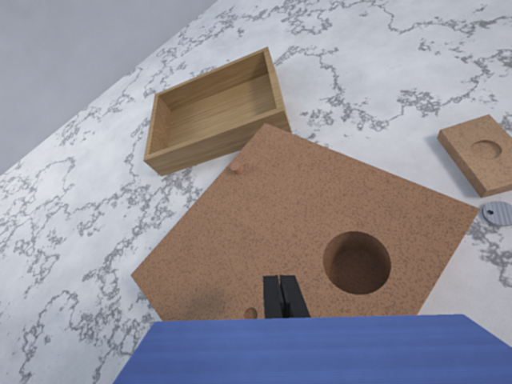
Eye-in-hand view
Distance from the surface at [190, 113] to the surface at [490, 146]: 365 millimetres
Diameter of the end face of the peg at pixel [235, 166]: 10 millimetres
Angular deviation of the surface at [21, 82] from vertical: 0 degrees
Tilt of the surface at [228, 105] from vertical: 90 degrees
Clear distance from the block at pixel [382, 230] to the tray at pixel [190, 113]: 19 millimetres
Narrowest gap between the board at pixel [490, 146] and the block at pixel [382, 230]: 37 millimetres
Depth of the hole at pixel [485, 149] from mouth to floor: 4 millimetres
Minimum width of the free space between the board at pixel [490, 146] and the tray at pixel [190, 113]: 149 millimetres
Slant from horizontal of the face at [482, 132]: 0 degrees
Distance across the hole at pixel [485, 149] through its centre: 21 millimetres
